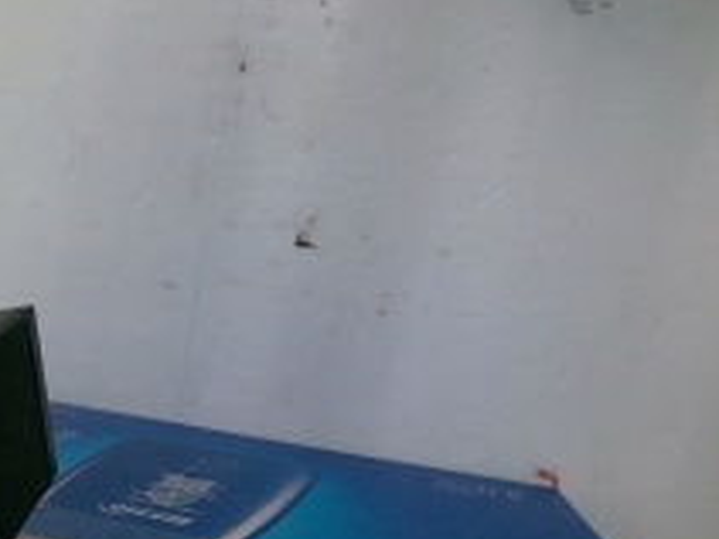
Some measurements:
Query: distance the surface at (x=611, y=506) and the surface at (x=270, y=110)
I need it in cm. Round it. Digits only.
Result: 21
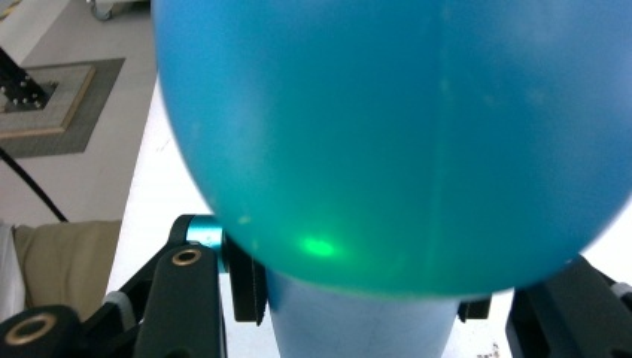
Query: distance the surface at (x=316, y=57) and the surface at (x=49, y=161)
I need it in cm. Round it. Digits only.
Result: 157
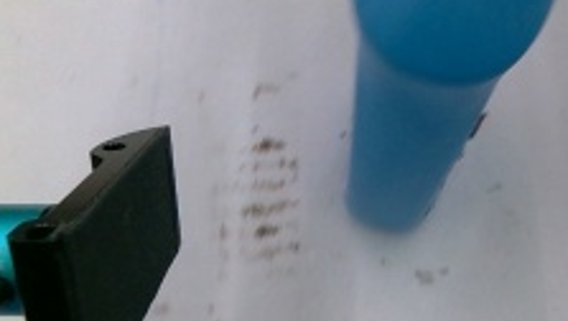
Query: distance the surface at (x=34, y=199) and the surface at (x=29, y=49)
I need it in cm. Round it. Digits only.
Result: 9
